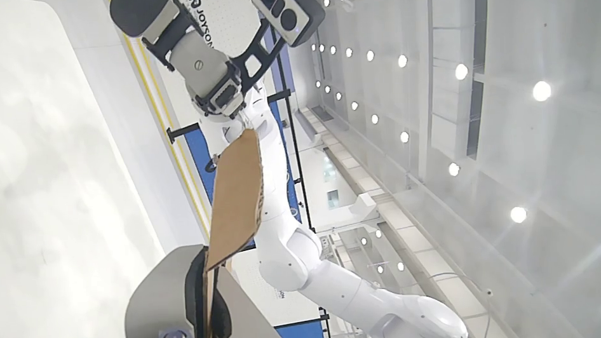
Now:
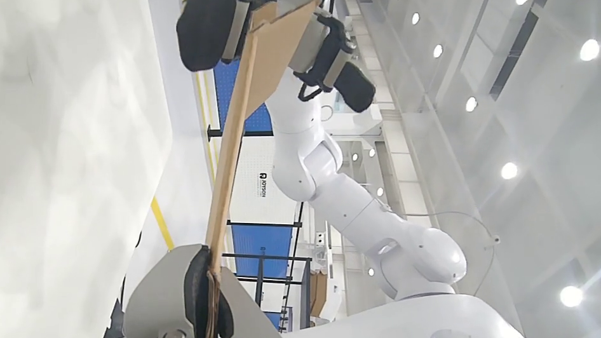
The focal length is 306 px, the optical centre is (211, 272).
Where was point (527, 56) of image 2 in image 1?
[486, 115]
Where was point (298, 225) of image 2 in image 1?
[325, 317]
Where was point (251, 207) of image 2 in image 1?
[275, 308]
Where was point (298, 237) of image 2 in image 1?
[331, 329]
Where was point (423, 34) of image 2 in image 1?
[386, 128]
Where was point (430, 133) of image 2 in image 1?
[427, 203]
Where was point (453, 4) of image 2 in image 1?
[403, 99]
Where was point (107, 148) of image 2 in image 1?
[110, 293]
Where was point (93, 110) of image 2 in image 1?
[96, 269]
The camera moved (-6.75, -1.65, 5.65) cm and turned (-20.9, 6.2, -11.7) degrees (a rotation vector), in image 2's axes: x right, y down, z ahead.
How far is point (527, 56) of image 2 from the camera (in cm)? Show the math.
Match in image 1: (486, 115)
Lens distortion: too large to triangulate
Depth by eye ~ 314.5 cm
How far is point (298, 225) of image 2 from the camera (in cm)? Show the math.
Match in image 1: (325, 317)
Lens distortion: small
Without the rotation = (325, 317) rotated by (20.9, -6.2, 11.7) degrees = (289, 224)
Parallax in x = 289 - 298 = -9 px, too small to triangulate
Depth by eye ~ 378.0 cm
